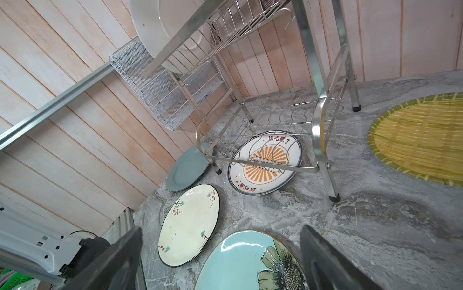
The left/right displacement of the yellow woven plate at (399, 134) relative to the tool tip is 31.7 cm right.
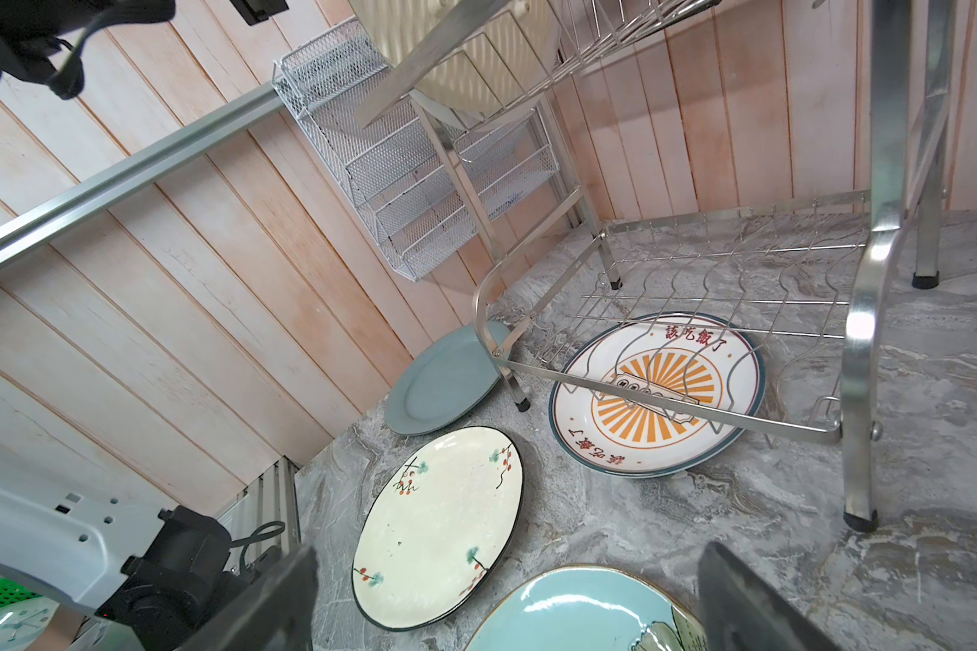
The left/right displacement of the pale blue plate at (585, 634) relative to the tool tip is 5.0 cm right.
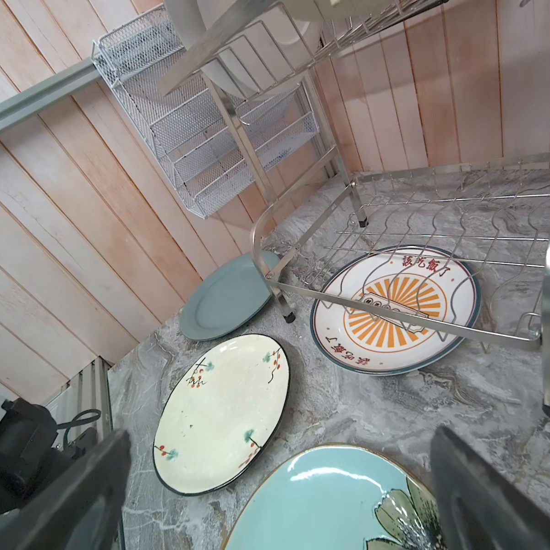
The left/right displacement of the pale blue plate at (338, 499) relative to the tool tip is 4.8 cm right.
